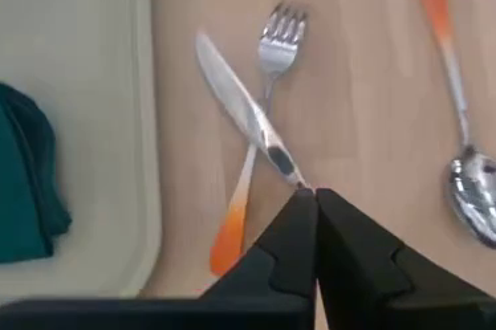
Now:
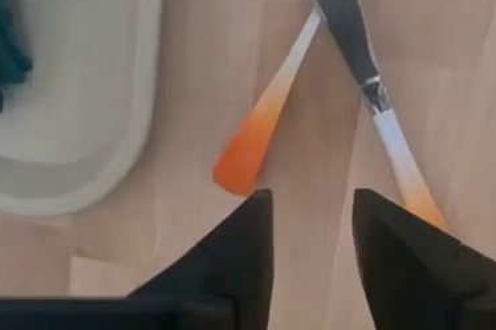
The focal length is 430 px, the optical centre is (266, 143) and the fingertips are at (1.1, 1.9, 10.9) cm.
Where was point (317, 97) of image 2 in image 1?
[266, 194]
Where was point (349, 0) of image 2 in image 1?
[274, 138]
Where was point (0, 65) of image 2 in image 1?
[53, 221]
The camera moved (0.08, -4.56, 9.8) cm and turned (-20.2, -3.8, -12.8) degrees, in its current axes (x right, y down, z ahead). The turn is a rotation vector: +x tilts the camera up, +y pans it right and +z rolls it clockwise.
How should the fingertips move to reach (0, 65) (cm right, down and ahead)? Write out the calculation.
Match in image 1: (53, 221)
Lens distortion: small
Corrected for the turn = (53, 221) rotated by (20.2, 3.8, 12.8) degrees = (89, 23)
Parallax in x = 89 − 0 = 89 px
Pixels from centre = 89 − 266 = -177 px
Depth = (focal length × move right − pixels from centre × move ahead) ÷ parallax = (430 × 0.08 − (-177) × 9.8) ÷ 89 = (34.4 − (-1734.6)) ÷ 89 = 1769 ÷ 89 = 19.9 cm
Right of the camera ≈ -12.5 cm
Down from the camera ≈ -3.6 cm
From the fingertips = (right, down, depth) − fingertips = (-12.5, -3.6, 19.9) − (1.1, 1.9, 10.9) = (-13.6, -5.5, 9.0) cm
Between the fingers? no
